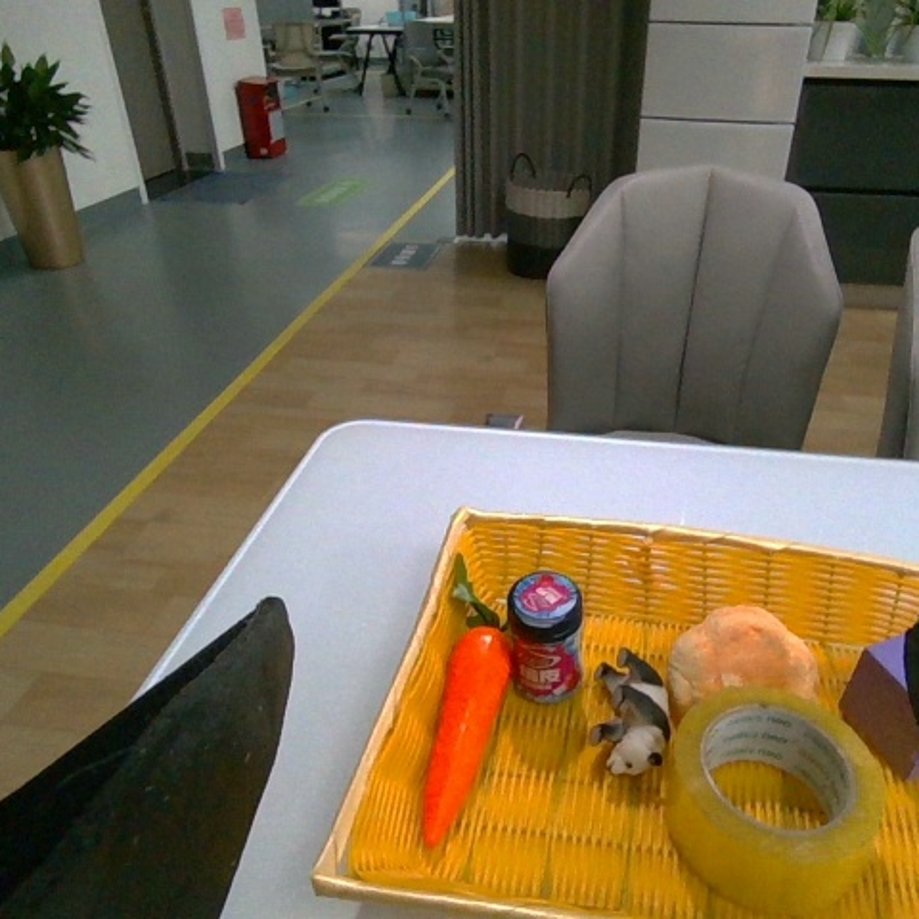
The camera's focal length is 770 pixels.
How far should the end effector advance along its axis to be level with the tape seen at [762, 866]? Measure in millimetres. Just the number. 143
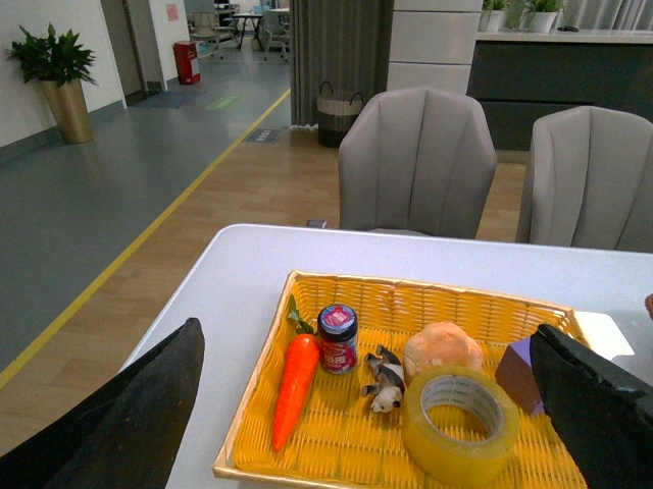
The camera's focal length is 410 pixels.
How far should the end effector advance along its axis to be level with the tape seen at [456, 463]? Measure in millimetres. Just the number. 141
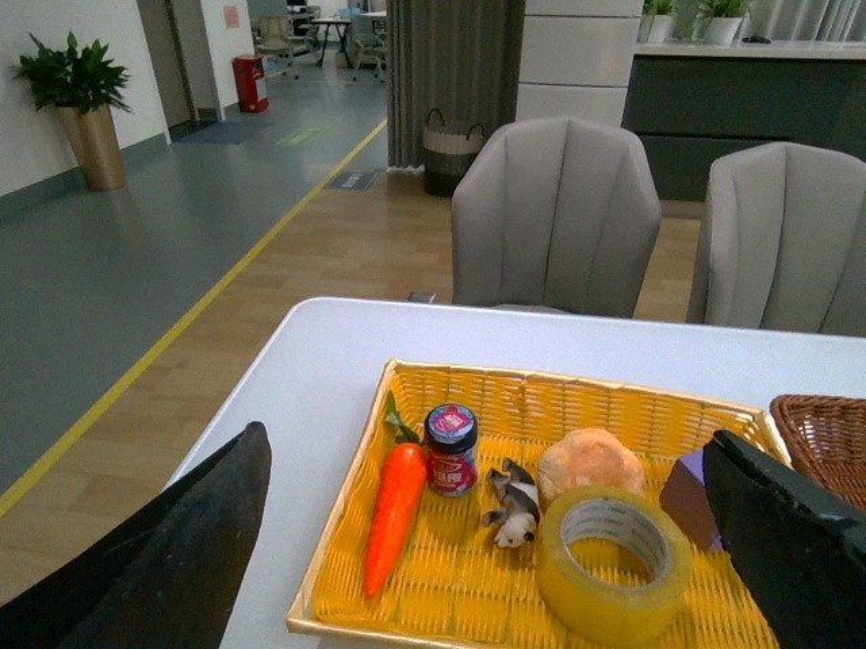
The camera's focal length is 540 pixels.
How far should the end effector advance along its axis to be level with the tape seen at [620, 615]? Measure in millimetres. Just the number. 139
